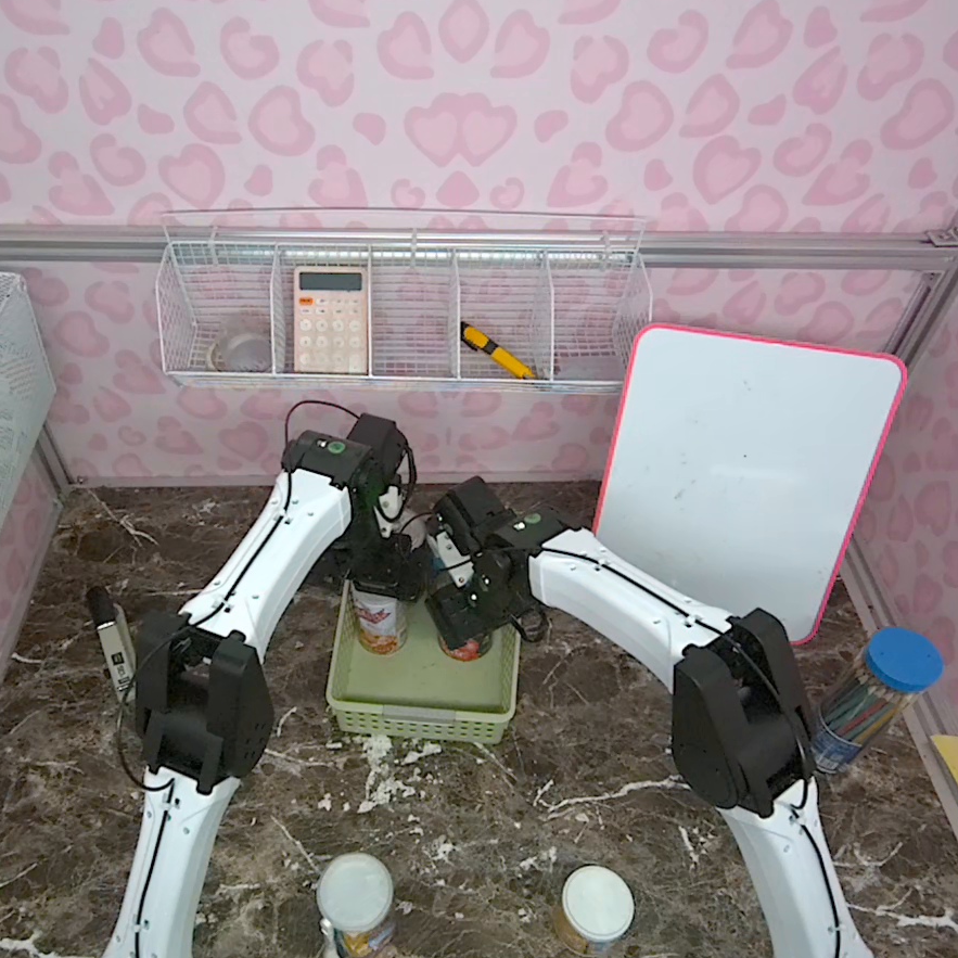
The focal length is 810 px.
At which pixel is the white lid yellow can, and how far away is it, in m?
(356, 891), 0.717 m
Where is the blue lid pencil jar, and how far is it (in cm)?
(902, 662), 79.6 cm
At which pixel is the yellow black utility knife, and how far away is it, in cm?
(474, 340), 100.7 cm
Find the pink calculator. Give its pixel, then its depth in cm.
(331, 301), 96.5 cm
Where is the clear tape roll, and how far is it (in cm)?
(252, 354), 99.2 cm
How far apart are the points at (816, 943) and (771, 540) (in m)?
0.442
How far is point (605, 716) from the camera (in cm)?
98.1
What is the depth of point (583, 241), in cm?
96.4
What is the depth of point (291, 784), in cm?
92.6
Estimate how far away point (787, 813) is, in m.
0.606
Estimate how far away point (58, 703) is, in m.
0.996
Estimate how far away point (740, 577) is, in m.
0.924
